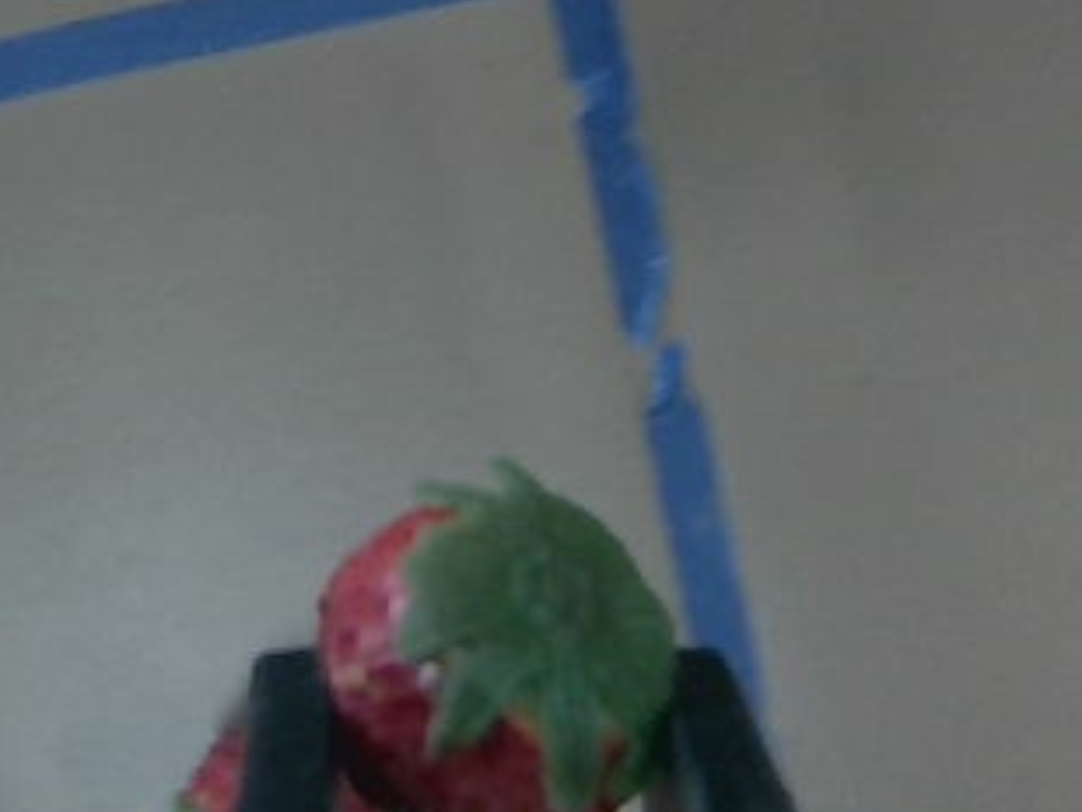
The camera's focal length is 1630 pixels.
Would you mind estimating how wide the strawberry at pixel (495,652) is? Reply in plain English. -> About 3.4 cm across.
